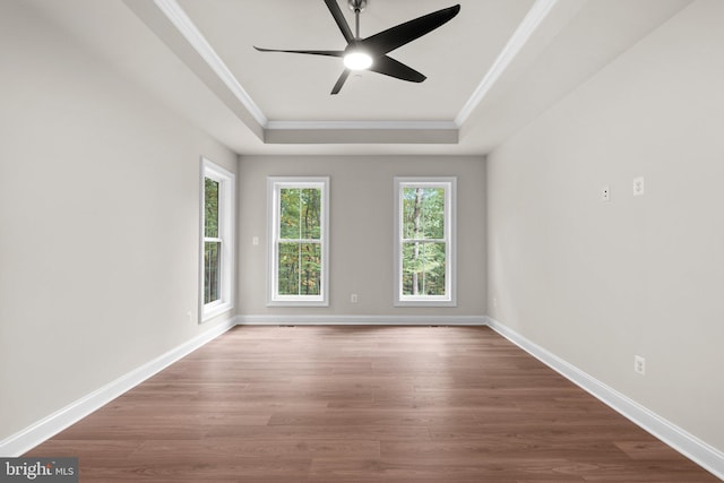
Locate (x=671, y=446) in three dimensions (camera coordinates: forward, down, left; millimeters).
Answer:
(2262, 1162, -1756)

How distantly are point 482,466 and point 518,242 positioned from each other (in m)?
3.01

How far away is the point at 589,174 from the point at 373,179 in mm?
3095

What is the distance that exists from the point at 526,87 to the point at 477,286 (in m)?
3.11

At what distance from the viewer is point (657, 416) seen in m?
2.40

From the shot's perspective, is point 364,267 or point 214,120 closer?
point 214,120

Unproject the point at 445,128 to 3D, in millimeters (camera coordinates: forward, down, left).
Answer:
(5113, -1452, -1067)

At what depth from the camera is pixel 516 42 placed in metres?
3.00

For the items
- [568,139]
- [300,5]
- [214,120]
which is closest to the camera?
[300,5]

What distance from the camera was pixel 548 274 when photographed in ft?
12.6

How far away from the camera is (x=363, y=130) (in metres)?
5.07

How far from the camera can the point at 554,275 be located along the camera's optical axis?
3.70 meters

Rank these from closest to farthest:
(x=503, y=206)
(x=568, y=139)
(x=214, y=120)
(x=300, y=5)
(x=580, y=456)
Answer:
1. (x=580, y=456)
2. (x=300, y=5)
3. (x=568, y=139)
4. (x=214, y=120)
5. (x=503, y=206)

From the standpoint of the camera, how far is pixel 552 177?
12.3ft

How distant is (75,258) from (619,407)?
149 inches

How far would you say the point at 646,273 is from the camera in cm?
252

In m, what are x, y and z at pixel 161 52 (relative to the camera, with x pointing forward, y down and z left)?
(2.72, -1.29, 1.37)

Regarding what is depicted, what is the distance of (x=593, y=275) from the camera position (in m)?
3.09

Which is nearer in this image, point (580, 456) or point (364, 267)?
point (580, 456)

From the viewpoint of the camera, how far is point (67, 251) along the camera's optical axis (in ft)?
8.23

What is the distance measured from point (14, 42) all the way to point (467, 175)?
4978mm

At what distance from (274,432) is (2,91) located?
2374mm
